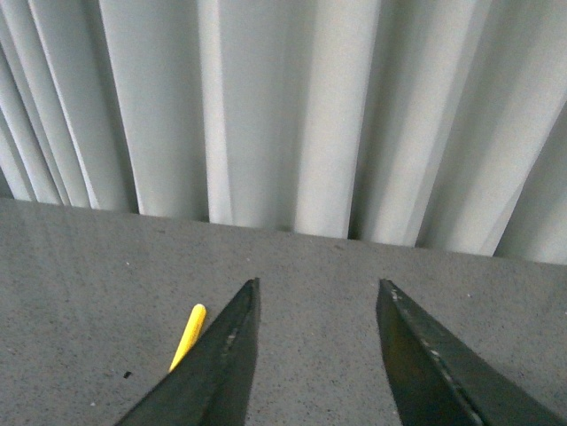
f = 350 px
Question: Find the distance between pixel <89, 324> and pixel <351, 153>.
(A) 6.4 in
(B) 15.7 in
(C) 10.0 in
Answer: (B)

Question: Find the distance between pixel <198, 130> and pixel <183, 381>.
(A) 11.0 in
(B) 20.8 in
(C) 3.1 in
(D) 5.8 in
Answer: (B)

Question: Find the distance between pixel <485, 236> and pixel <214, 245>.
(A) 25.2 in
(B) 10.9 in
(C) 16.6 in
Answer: (C)

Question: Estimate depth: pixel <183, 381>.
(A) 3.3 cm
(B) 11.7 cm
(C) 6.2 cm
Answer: (C)

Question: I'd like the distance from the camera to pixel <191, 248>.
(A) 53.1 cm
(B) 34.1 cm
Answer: (A)

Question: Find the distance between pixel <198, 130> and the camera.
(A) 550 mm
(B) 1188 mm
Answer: (A)

